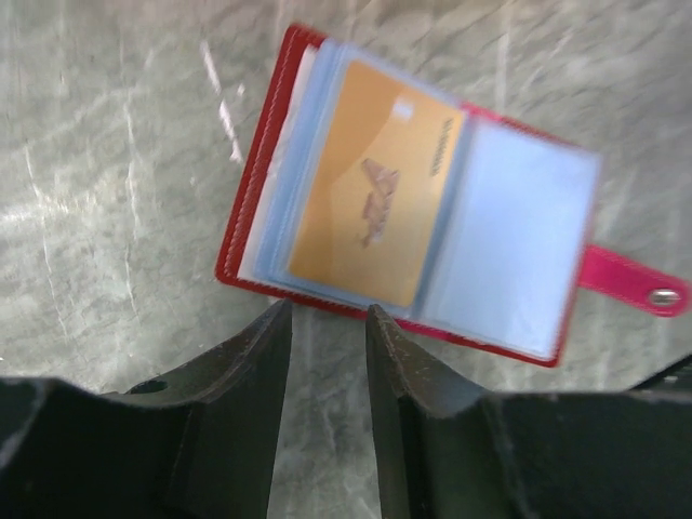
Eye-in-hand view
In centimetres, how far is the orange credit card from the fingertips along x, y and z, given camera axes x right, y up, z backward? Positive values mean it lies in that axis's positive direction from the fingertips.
1.6, 3.8, -1.7

